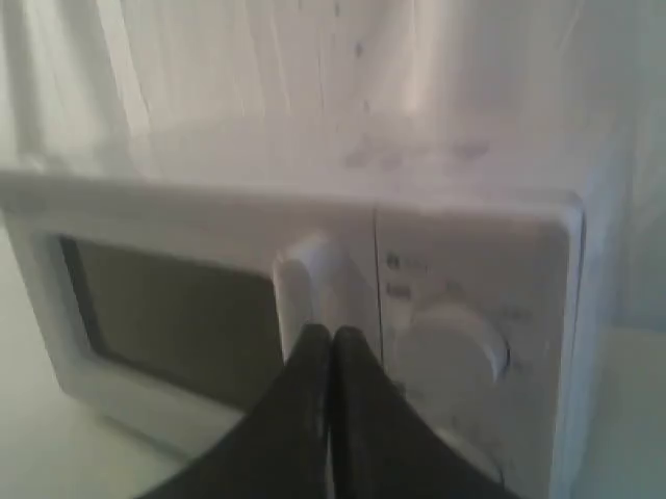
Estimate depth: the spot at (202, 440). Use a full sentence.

The spot at (202, 440) is at a depth of 38.9 cm.

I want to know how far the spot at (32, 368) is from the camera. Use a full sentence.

The camera is separated from the spot at (32, 368) by 56.8 cm.

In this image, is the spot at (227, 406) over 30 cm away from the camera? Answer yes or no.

Yes

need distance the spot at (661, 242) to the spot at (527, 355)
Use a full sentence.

The spot at (661, 242) and the spot at (527, 355) are 40.2 cm apart.

